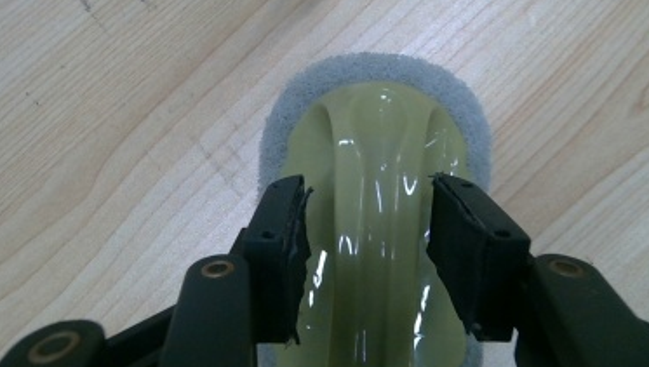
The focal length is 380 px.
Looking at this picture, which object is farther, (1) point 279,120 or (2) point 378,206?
(1) point 279,120

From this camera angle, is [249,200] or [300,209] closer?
[300,209]

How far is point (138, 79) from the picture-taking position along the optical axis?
0.159 m

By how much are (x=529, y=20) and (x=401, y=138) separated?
0.331ft

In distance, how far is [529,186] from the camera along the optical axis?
14.3cm

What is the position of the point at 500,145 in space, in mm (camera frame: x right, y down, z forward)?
(68, -15, 144)

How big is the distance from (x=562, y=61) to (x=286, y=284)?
5.46 inches

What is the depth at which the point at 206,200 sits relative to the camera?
6.04 inches

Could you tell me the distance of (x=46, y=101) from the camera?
162mm

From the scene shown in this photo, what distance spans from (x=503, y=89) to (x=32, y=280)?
8.17 inches

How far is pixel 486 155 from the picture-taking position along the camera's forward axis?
145 millimetres

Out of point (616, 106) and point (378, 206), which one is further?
point (616, 106)

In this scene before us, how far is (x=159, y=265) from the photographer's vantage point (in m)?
0.154

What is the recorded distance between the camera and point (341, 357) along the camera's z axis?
89 mm

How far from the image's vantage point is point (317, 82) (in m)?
0.152

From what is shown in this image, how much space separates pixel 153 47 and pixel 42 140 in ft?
0.202

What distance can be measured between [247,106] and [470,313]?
11.4cm

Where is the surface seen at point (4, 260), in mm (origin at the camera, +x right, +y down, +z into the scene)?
(-135, 32, 160)

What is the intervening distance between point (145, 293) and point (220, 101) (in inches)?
3.29

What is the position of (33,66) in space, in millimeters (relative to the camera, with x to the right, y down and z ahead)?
(-125, -50, 163)

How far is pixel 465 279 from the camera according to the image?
0.256 feet
